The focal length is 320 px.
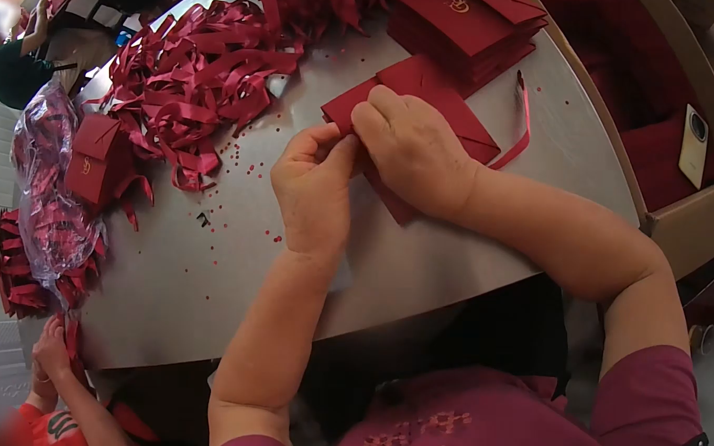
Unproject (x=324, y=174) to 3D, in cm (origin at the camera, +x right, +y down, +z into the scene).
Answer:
(-2.6, -3.9, 25.7)

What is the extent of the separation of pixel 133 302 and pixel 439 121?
503 millimetres

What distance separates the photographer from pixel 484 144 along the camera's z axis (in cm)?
31.0

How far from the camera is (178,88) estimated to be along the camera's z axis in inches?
16.63

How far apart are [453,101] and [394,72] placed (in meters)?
0.069

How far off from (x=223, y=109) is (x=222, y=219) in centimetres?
15.2

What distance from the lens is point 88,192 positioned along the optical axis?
1.286ft

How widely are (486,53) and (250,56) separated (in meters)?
0.307

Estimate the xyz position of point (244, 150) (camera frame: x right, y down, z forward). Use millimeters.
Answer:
(-145, -96, 395)

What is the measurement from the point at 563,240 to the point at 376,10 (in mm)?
353

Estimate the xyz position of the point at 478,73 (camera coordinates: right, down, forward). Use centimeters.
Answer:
(13.8, -16.5, 31.2)

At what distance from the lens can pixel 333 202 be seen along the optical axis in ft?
0.844

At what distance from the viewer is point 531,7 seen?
278mm

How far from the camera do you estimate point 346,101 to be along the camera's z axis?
300mm

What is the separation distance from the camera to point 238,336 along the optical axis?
0.927 ft

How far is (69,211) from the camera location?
41.9 centimetres

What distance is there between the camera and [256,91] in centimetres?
37.4
